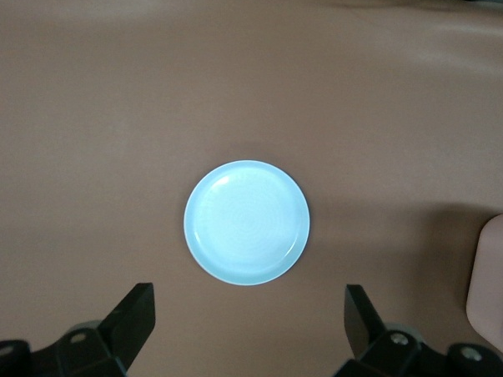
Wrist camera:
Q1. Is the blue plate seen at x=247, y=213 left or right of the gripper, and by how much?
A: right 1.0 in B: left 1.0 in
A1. B: left 1.0 in

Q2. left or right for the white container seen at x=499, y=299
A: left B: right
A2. B: right

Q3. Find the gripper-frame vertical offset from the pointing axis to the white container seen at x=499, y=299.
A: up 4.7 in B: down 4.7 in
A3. B: down 4.7 in

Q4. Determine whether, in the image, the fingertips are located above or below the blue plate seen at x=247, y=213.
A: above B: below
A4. B: below

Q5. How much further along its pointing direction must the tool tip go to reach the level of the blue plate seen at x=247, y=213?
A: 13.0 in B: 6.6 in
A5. A: 13.0 in

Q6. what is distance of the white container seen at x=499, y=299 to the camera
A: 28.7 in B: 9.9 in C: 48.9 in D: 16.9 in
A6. D: 16.9 in

